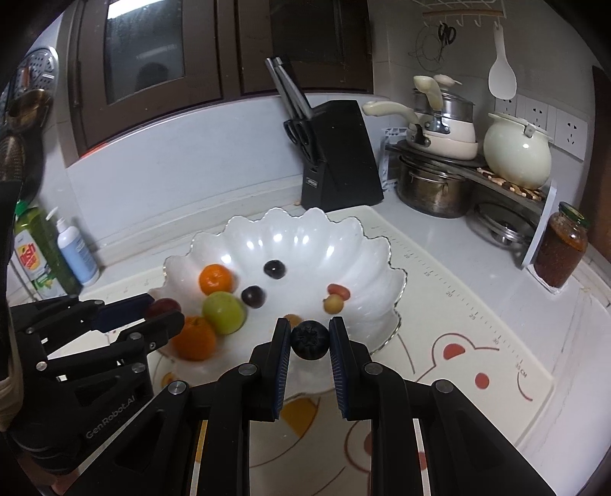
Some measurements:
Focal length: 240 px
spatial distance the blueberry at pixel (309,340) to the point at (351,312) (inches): 6
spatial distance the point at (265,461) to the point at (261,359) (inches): 6
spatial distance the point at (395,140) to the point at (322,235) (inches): 14
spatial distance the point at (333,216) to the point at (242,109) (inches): 11
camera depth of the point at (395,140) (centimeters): 49
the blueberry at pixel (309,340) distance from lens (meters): 0.11
